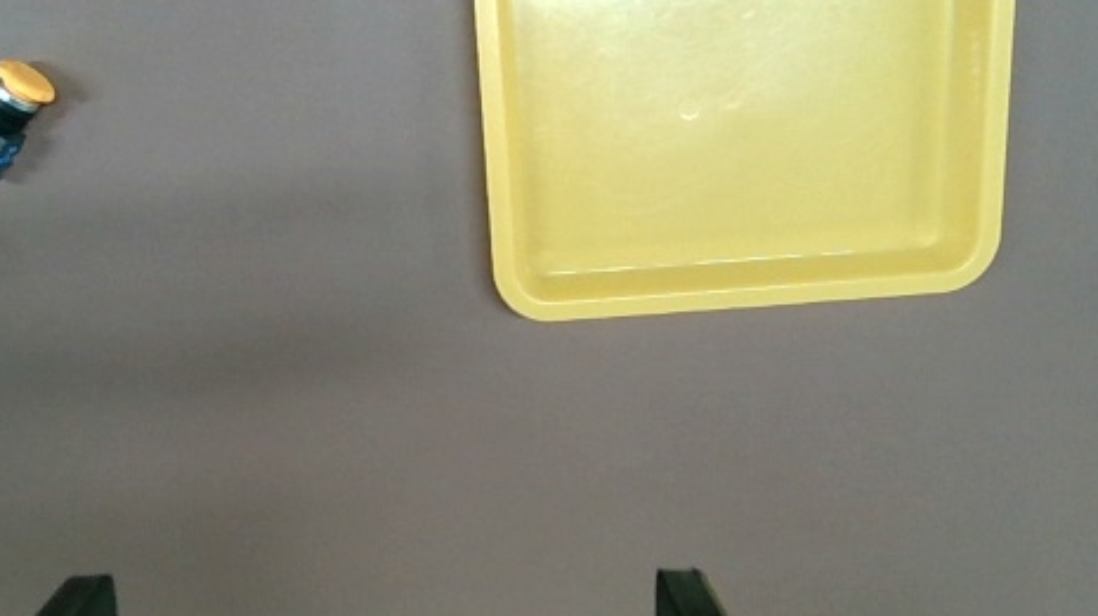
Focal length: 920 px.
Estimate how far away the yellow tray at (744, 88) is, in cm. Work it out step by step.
Actual size: about 33.3 cm
Opposite edges: (484, 115), (1010, 77)
Size in pixels = sqrt((1010 - 484)^2 + (115 - 77)^2) = 527 px
Distance = focal length * actual size / size in pixels = 920 * 33.3 / 527 = 58.1 cm
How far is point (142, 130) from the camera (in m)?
0.609
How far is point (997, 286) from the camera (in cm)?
62.9
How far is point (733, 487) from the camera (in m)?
0.666
